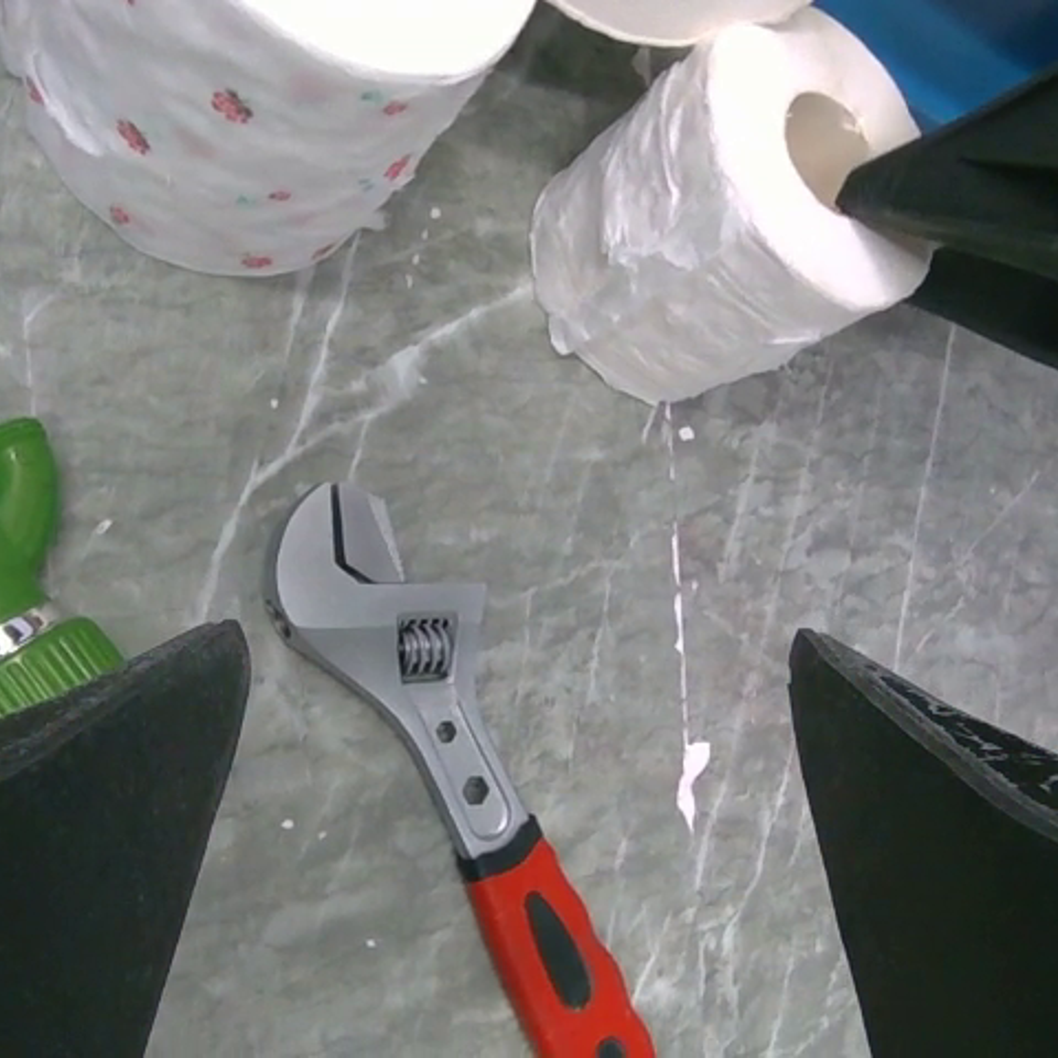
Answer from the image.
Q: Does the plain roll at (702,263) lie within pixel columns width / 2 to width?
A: yes
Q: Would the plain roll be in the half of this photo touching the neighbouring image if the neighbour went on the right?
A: yes
